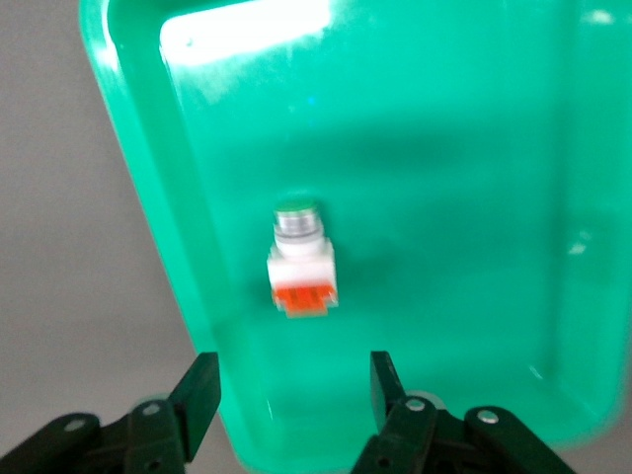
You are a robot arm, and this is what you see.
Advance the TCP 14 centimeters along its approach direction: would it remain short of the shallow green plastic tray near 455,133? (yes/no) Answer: no
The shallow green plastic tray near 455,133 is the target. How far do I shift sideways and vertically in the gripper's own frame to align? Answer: 3.5 inches right, then 4.7 inches up
